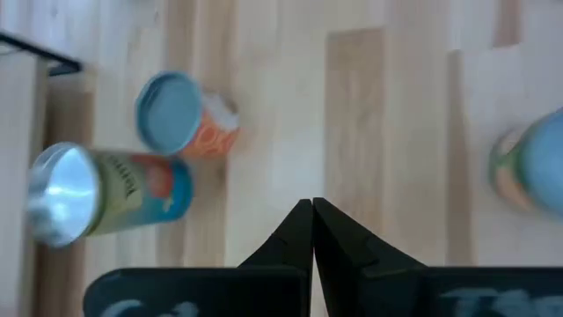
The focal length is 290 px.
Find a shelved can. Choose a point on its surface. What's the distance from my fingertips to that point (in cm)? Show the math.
Where the fingertips would meet: pixel (310, 211), depth ≈ 11.0 cm
Shelved can: pixel (102, 192), depth ≈ 18.6 cm
Ahead = object depth - fingertip depth = 18.6 - 11.0 = 7.6 cm
Right of the fingertips ≈ -13.0 cm
Down from the fingertips ≈ 0.1 cm
Distance = √(ahead² + right² + down²) = √(7.6² + (-13.0)² + 0.1²) = 15.1 cm
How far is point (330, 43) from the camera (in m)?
0.242
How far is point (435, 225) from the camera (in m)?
0.210
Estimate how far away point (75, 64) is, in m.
0.327
